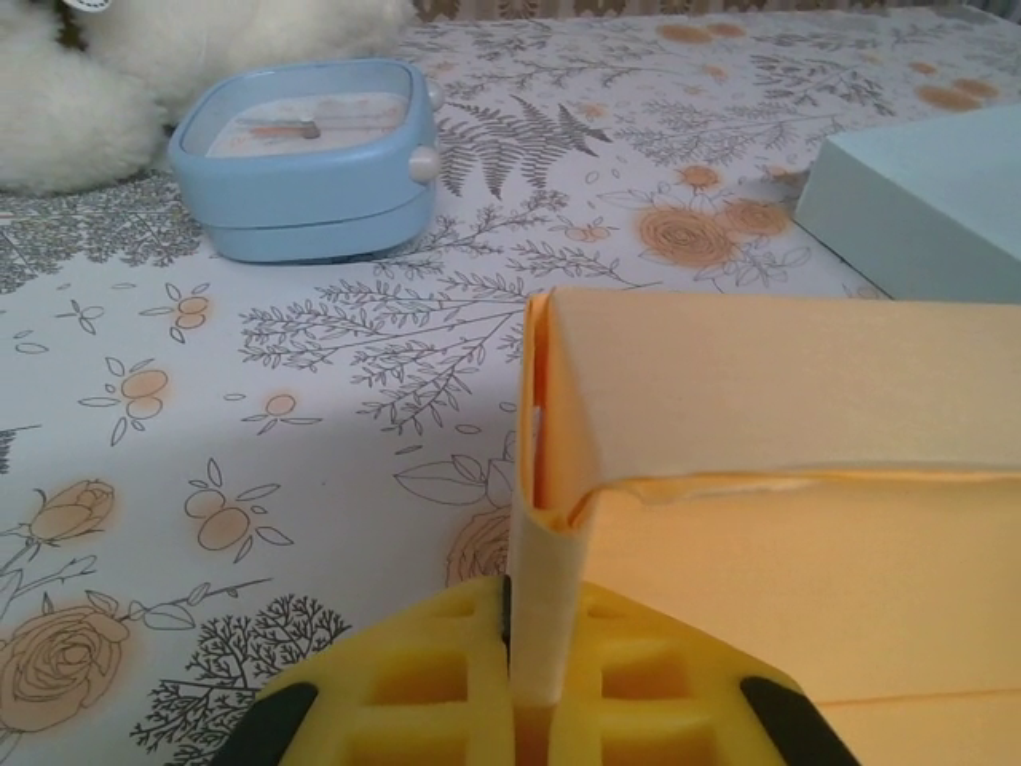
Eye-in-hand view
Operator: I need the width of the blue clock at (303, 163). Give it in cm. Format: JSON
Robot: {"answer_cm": 8.8}
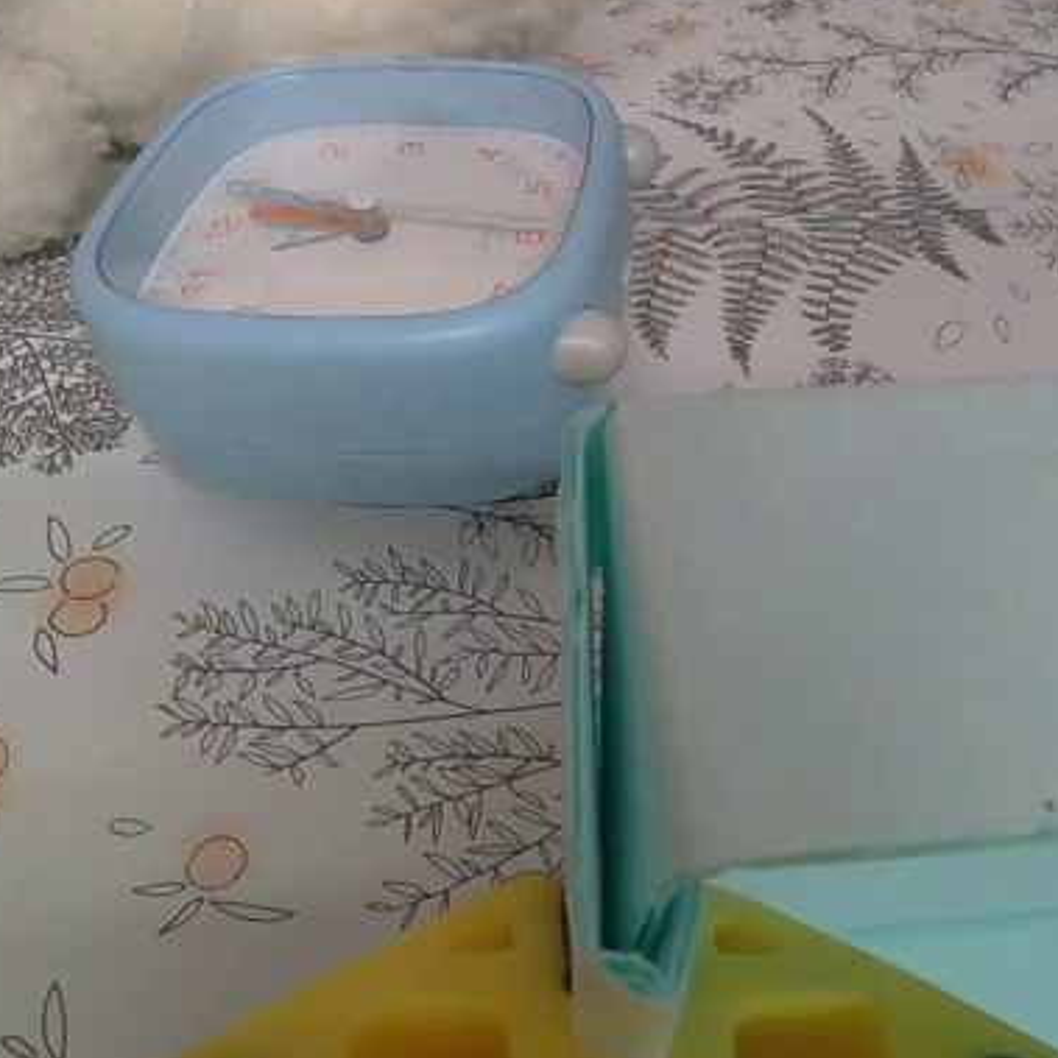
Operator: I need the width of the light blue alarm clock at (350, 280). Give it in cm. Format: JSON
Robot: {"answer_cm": 8.9}
